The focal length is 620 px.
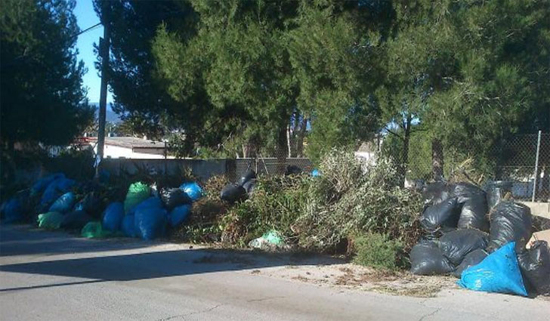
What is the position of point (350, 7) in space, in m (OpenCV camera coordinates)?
(1.67, -3.38, 13.71)

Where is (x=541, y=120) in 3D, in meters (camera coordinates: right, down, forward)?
(5.90, -0.89, 13.78)

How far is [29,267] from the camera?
9.96m

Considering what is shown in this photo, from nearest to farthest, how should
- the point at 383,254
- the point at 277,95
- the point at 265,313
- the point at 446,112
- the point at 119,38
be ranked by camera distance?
the point at 265,313
the point at 383,254
the point at 446,112
the point at 277,95
the point at 119,38

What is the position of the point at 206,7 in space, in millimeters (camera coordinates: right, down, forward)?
(-1651, -3703, 15023)

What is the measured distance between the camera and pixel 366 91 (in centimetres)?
1279

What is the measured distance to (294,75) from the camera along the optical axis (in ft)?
46.1

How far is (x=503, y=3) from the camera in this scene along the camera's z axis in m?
11.7

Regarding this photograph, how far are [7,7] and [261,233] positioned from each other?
12431 mm

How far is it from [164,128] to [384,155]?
8.40m

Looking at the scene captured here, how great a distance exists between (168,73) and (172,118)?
86.3 inches

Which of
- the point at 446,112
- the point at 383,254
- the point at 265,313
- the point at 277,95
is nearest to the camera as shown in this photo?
the point at 265,313

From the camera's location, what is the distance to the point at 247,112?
621 inches

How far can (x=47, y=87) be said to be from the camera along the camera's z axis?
20.4 metres

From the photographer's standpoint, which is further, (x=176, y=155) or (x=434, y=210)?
(x=176, y=155)

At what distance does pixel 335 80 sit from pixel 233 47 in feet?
9.26

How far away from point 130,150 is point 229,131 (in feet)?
96.8

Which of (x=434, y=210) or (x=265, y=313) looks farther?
(x=434, y=210)

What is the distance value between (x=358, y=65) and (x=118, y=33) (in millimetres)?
8242

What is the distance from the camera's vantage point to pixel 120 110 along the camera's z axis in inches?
732

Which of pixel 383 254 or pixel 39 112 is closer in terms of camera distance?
pixel 383 254

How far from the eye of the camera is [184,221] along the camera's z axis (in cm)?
1309

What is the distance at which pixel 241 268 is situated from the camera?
1010cm
